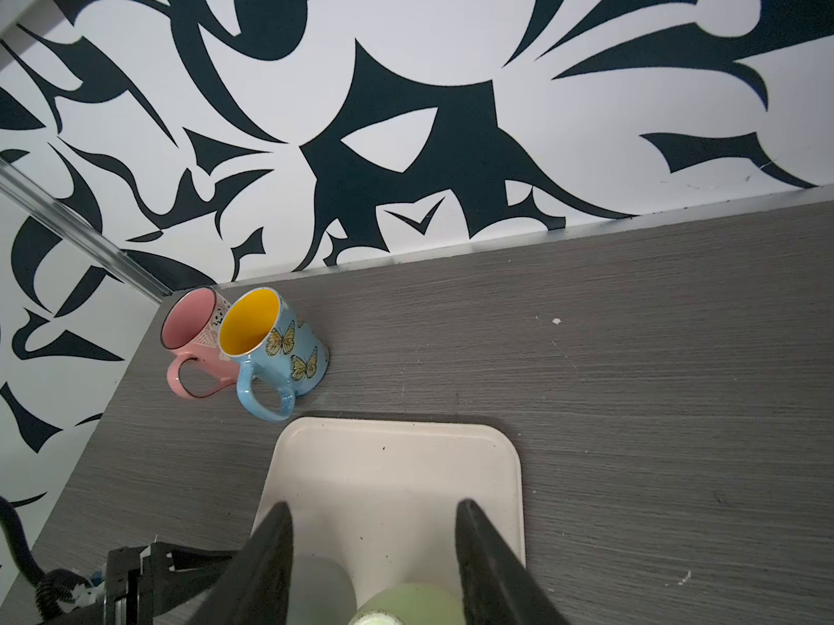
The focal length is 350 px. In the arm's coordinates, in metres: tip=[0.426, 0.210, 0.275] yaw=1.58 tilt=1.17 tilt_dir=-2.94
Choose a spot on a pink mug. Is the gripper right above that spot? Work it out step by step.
Pink mug: at (200, 304)
Spot straight below the gripper: (514, 580)
Error right in the picture ≈ -0.316 m
Error up in the picture ≈ 0.275 m
Picture right, in the arm's axes = (cos(yaw), sin(yaw)) = (cos(1.58), sin(1.58)) = (-0.009, 1.000)
Picture up, in the arm's axes = (-sin(yaw), cos(yaw)) = (-1.000, -0.009)
Move = error right * picture right + error up * picture up = -0.316 * (-0.009, 1.000) + 0.275 * (-1.000, -0.009) = (-0.272, -0.318) m
Goal = tip + move = (0.426, 0.210) + (-0.272, -0.318) = (0.154, -0.108) m
Length of the move = sqrt((-0.272)^2 + (-0.318)^2) = 0.418 m
Lined up (within 0.02 m)? 0.418 >= 0.02, so no
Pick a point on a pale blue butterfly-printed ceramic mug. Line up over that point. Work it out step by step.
Pale blue butterfly-printed ceramic mug: at (269, 341)
Spot straight below the gripper: (514, 580)
Error right in the picture ≈ -0.189 m
Error up in the picture ≈ 0.190 m
Picture right, in the arm's axes = (cos(yaw), sin(yaw)) = (cos(1.58), sin(1.58)) = (-0.009, 1.000)
Picture up, in the arm's axes = (-sin(yaw), cos(yaw)) = (-1.000, -0.009)
Move = error right * picture right + error up * picture up = -0.189 * (-0.009, 1.000) + 0.190 * (-1.000, -0.009) = (-0.188, -0.191) m
Goal = tip + move = (0.426, 0.210) + (-0.188, -0.191) = (0.238, 0.019) m
Length of the move = sqrt((-0.188)^2 + (-0.191)^2) = 0.268 m
Lined up to begin with (within 0.02 m)? 0.268 >= 0.02, so no
